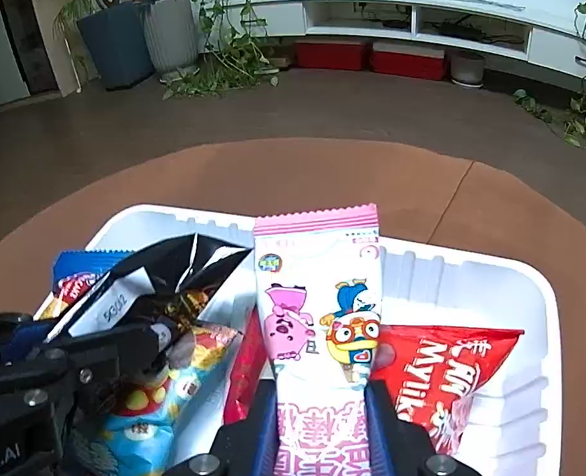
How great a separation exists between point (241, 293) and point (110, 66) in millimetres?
2472

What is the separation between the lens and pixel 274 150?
36.4cm

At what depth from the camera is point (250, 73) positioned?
188.8 cm

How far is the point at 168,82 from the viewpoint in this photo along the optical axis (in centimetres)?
210.1

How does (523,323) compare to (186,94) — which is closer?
(523,323)

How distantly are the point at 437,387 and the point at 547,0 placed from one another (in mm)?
2122

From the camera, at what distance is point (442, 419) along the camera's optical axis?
0.115 meters

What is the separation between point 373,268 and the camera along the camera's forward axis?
0.456ft

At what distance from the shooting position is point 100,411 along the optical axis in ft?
0.488

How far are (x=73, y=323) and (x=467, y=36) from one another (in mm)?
1945

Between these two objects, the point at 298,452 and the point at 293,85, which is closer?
the point at 298,452

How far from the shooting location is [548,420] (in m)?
0.119

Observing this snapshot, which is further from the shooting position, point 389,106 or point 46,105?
point 46,105

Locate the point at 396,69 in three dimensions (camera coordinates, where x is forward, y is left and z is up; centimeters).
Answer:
(180.4, -50.6, 87.2)

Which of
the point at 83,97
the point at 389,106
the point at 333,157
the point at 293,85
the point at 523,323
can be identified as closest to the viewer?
the point at 523,323

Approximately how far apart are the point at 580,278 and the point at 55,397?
0.291 m

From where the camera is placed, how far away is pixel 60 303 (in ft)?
0.600

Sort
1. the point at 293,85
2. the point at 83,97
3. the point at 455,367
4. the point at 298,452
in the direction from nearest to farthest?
the point at 298,452, the point at 455,367, the point at 293,85, the point at 83,97

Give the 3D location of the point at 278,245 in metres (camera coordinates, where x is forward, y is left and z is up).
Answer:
(0.146, 0.005, -0.003)

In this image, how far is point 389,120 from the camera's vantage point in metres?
1.472

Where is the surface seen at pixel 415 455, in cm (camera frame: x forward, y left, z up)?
(7.6, -2.8, -4.9)

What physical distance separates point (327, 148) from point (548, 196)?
1.056 meters

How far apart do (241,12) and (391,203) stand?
6.226ft
